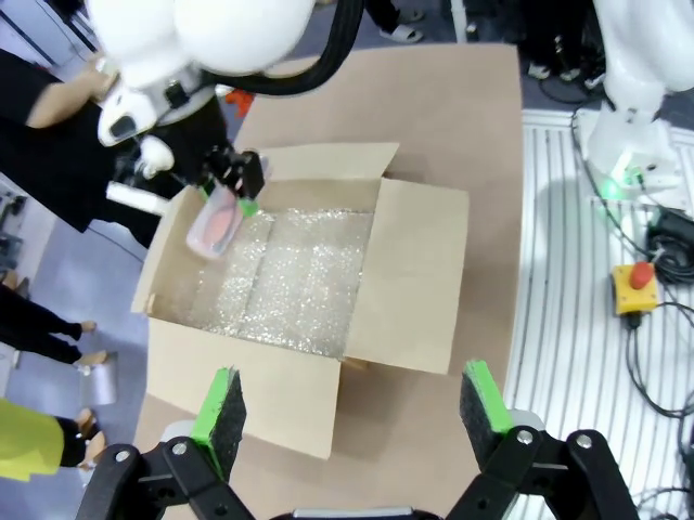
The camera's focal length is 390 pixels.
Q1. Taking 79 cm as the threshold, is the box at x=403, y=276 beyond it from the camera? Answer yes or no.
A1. No

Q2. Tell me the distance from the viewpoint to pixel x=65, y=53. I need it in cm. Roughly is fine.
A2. About 368 cm

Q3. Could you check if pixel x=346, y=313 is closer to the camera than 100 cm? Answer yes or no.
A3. Yes

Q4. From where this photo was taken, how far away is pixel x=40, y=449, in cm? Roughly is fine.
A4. About 118 cm

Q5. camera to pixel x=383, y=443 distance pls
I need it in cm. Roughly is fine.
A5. About 49 cm

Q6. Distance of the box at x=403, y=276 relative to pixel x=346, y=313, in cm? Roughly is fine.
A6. About 13 cm

